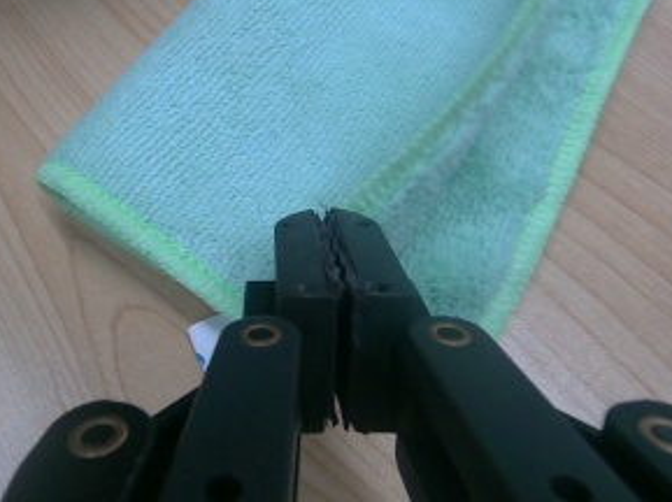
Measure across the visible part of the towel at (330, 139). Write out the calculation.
Physical span ~ 15.4 cm
Edges: (61, 139), (587, 139)
Apparent span = 587 - 61 = 526 px
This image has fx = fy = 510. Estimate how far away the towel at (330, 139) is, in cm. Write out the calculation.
Depth = focal length * physical span / apparent span = 510 * 15.4 / 526 = 14.9 cm
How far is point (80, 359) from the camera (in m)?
0.13
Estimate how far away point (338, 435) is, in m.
0.12
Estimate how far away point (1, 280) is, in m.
0.14
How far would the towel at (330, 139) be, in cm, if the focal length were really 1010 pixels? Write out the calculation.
Depth = focal length * physical span / apparent span = 1010 * 15.4 / 526 = 29.6 cm
